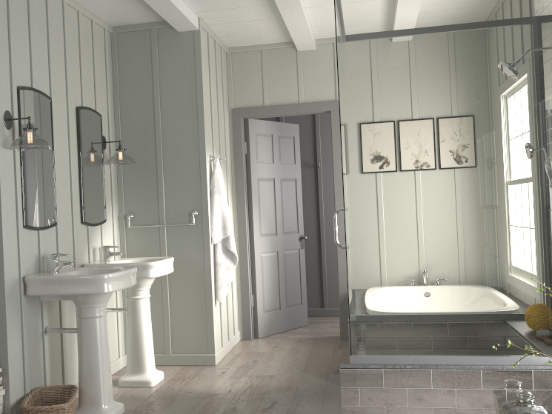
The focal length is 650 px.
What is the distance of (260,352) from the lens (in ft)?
18.4

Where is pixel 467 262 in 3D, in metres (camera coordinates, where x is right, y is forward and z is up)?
(0.89, 3.13, -0.26)

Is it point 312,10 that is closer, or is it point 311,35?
point 312,10

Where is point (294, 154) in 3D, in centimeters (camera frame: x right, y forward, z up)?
(19, 681, 54)

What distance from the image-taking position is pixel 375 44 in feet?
10.5

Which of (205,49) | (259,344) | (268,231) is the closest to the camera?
(205,49)

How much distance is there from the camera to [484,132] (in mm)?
3120

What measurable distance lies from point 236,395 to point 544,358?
204cm

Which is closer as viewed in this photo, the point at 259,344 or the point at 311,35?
the point at 311,35

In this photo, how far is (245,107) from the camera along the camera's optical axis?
20.4 ft

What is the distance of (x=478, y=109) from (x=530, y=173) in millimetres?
374

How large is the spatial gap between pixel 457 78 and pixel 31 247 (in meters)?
2.58

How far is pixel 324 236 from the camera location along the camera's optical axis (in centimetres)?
740

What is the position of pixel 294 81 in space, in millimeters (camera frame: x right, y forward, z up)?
(171, 6138, 1167)

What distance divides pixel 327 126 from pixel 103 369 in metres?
4.32

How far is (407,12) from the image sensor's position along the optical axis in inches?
125

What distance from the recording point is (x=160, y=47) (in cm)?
526

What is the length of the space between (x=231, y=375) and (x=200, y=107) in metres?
2.10

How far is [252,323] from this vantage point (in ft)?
20.4

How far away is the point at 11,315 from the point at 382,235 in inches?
82.6

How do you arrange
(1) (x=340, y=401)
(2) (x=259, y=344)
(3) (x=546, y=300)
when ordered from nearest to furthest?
(3) (x=546, y=300), (1) (x=340, y=401), (2) (x=259, y=344)

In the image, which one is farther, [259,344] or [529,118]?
[259,344]

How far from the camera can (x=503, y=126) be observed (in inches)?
122
